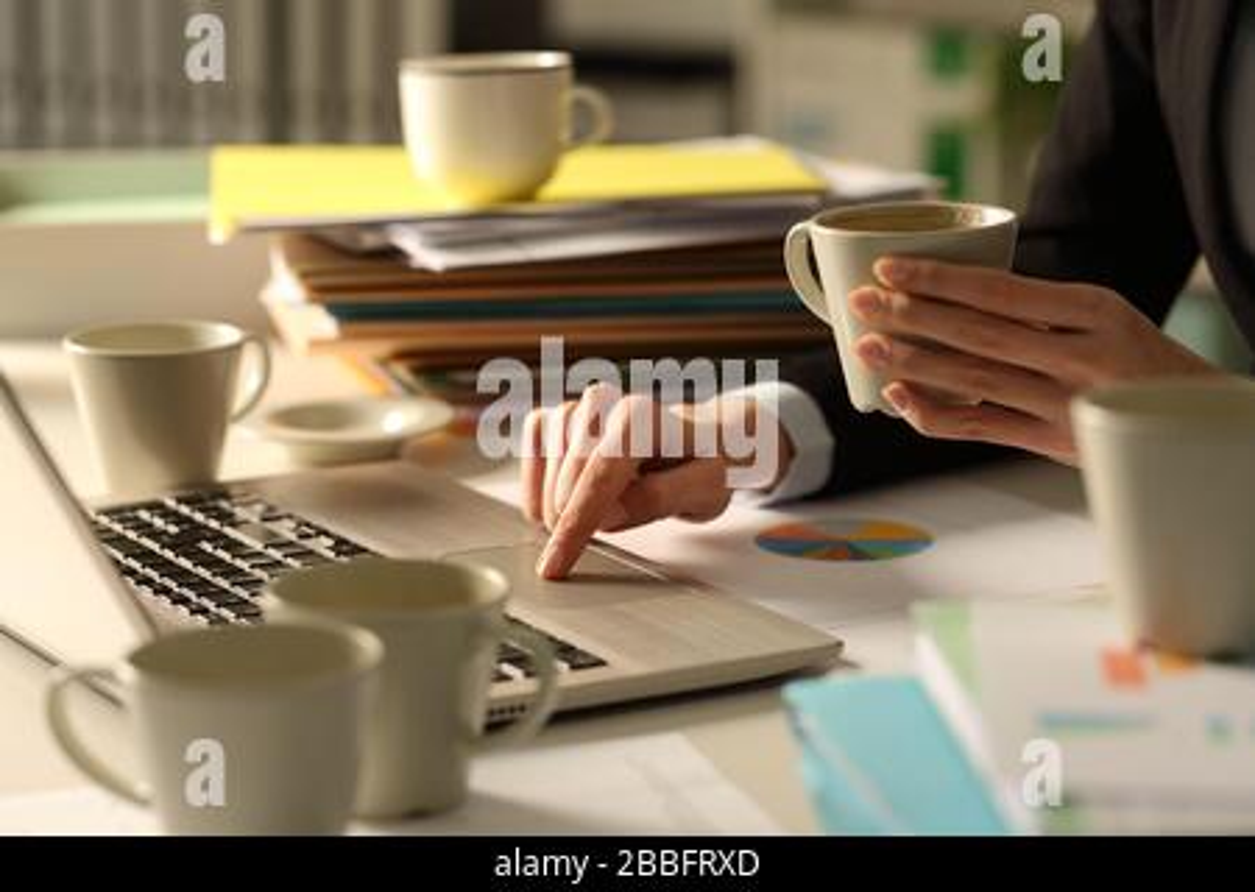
the white coffee cup @ (238, 726) camera depth (m):
1.27
dist the yellow folder @ (405, 196) to the teal folder @ (885, 762) (m):
0.82
the teal folder @ (885, 762) camera range (m):
1.31
the point at (386, 338) depth (from camera) (m):
1.99
camera depth of the laptop keyboard (m):
1.63
closer to viewer the point at (824, 558) vs the point at (1253, 528):
point at (1253, 528)
camera depth of the yellow folder @ (405, 196) (m):
2.05
